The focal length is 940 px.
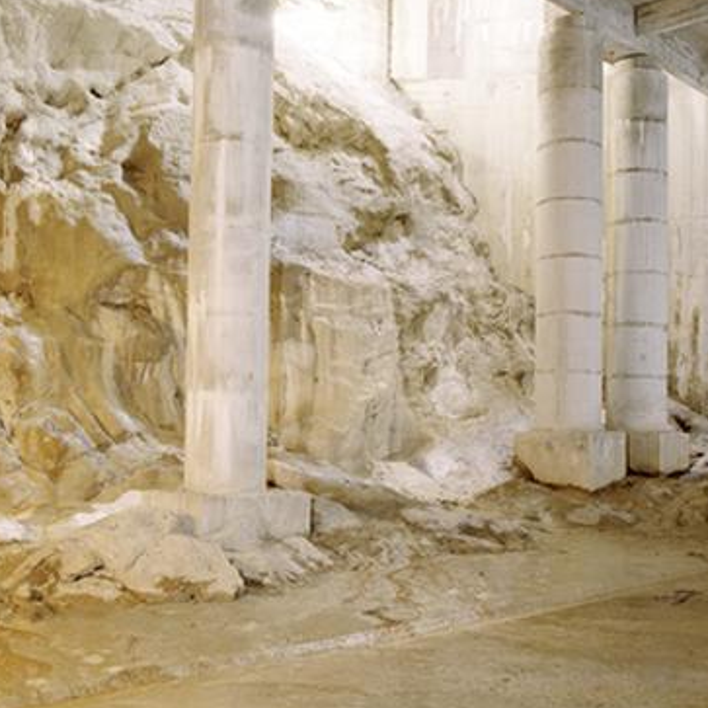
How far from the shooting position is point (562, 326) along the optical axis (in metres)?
13.4

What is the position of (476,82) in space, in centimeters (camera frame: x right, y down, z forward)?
(231, -505, 1782)

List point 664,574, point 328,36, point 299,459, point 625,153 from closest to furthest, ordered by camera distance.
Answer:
point 664,574 → point 299,459 → point 625,153 → point 328,36

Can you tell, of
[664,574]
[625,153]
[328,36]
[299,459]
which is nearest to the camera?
[664,574]

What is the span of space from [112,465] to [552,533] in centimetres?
506

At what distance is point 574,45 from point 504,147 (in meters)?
3.91

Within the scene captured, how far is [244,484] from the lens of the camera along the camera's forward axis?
899 centimetres

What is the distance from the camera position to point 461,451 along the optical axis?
542 inches

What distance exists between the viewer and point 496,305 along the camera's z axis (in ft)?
53.5

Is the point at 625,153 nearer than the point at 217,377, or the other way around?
the point at 217,377

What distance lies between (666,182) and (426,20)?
245 inches

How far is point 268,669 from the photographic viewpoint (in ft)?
17.2

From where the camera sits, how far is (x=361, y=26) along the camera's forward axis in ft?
58.7

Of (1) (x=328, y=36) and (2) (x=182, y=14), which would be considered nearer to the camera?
(2) (x=182, y=14)

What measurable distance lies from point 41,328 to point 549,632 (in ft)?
24.3

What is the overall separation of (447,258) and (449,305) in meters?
1.13

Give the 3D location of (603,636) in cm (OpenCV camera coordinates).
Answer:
(160, 182, 589)

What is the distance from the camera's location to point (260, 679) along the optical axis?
501cm

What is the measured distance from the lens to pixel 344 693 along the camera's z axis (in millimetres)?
4690

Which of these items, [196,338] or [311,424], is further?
[311,424]

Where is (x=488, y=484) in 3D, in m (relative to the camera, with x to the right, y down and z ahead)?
(1.89, 1.84, 13.08)

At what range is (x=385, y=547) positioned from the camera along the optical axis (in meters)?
9.11

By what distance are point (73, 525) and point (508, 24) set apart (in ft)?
42.4
